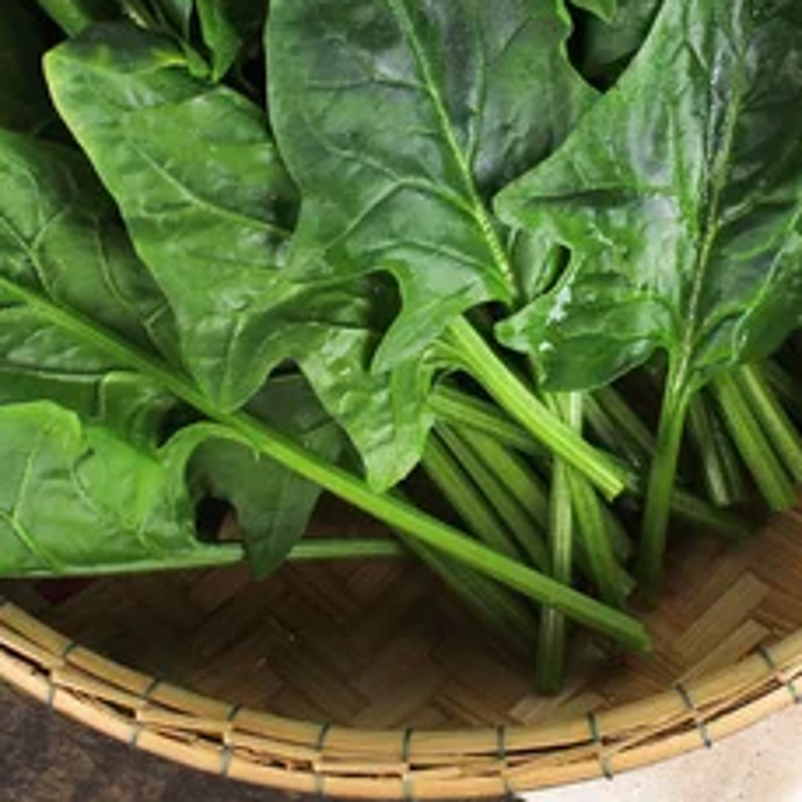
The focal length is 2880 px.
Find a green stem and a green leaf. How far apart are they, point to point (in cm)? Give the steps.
Green stem: at (530, 411), depth ≈ 69.9 cm
Green leaf: at (702, 141), depth ≈ 65.5 cm
Gap across the image ≈ 7.5 cm
Depth gap = 69.9 - 65.5 = 4.4 cm
Straight-line distance = sqrt(gap across the image^2 + depth gap^2) = sqrt(7.5^2 + 4.4^2) = 8.7 cm
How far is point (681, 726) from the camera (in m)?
0.682
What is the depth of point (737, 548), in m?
0.771
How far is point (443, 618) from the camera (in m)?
0.779
